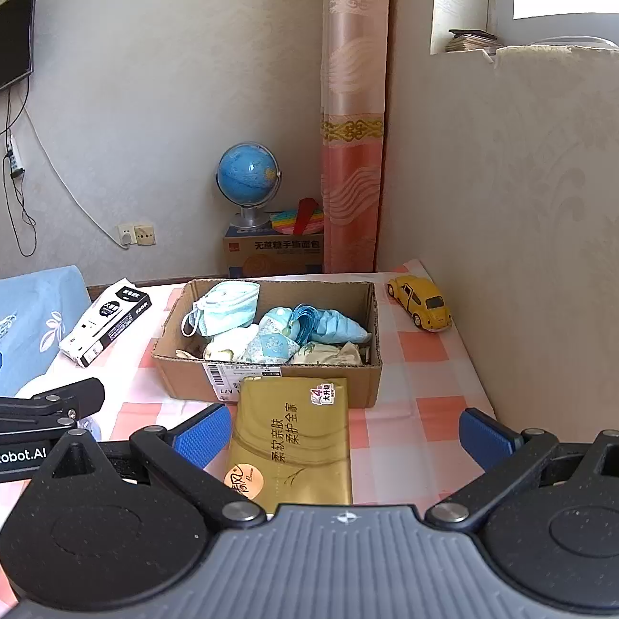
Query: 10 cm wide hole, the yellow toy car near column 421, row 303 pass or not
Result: Yes
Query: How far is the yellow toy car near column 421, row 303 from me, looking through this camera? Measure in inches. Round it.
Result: 18 in
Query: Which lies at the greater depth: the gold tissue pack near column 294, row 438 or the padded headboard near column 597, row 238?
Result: The gold tissue pack
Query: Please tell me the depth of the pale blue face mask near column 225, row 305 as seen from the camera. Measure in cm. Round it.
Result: 36 cm
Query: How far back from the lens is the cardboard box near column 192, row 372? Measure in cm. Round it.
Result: 32 cm
